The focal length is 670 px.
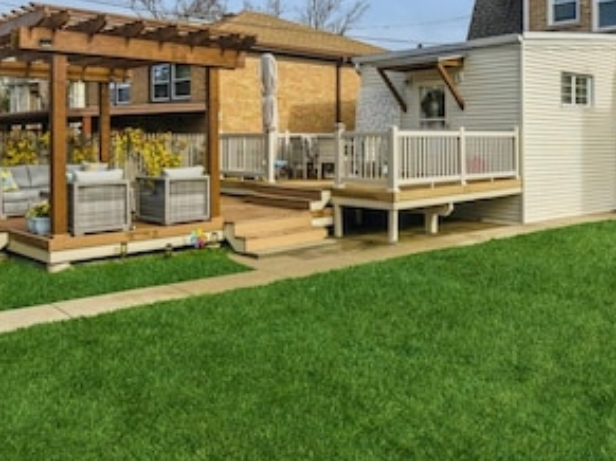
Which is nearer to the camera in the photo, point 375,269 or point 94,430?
point 94,430

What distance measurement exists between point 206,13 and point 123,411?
3723 cm

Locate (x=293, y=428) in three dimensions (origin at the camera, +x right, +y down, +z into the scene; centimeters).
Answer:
(-8, 115, 419)

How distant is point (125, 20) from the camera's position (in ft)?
28.3

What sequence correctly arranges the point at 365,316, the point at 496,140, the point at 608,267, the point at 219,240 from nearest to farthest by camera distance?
the point at 365,316 → the point at 608,267 → the point at 219,240 → the point at 496,140

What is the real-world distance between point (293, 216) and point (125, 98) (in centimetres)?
1411

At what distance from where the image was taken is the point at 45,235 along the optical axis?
8.99 m

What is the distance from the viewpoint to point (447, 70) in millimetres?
14080

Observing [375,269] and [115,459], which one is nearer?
[115,459]

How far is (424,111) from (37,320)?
10.9m

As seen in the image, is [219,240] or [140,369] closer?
[140,369]

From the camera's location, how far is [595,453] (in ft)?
12.5

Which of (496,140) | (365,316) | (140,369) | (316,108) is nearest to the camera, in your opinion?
(140,369)

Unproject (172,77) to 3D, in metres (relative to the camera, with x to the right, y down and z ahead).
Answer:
(-4.12, -4.74, 20.32)

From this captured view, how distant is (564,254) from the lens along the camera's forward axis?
29.4 feet

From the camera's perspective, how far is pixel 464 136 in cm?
1181

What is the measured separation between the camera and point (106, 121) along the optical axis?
1211 cm

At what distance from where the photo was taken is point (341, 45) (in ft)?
66.7

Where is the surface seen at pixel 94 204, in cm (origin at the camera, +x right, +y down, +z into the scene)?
(-277, -38, 891)

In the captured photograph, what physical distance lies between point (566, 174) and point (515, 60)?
269 centimetres

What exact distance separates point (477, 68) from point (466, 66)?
297 millimetres

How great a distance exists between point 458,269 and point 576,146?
7.23m

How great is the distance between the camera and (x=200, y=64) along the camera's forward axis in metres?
9.87
